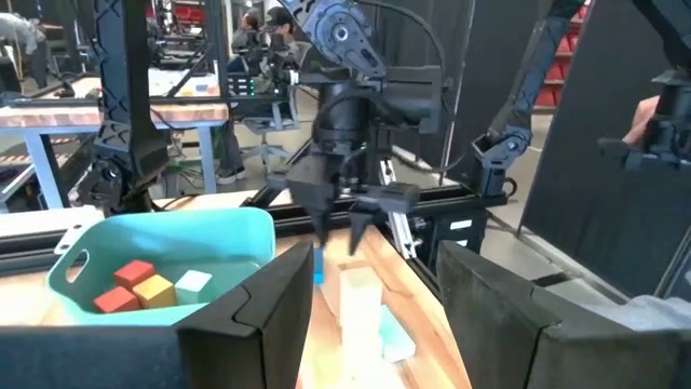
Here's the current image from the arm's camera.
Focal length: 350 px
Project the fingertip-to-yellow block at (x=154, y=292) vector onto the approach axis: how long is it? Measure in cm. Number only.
21.7

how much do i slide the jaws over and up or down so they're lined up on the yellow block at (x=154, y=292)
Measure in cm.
left 21.7; down 16.6

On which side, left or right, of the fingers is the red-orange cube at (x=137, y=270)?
left

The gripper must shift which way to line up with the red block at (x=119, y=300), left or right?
left

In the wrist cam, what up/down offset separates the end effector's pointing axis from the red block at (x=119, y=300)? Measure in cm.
down 16.6

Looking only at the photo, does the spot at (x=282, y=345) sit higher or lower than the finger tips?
lower

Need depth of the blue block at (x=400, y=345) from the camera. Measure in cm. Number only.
34.8

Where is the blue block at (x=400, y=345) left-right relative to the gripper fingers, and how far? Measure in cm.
right 4.1

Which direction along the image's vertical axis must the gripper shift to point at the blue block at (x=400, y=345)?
down

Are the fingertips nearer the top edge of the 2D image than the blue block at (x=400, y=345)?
yes

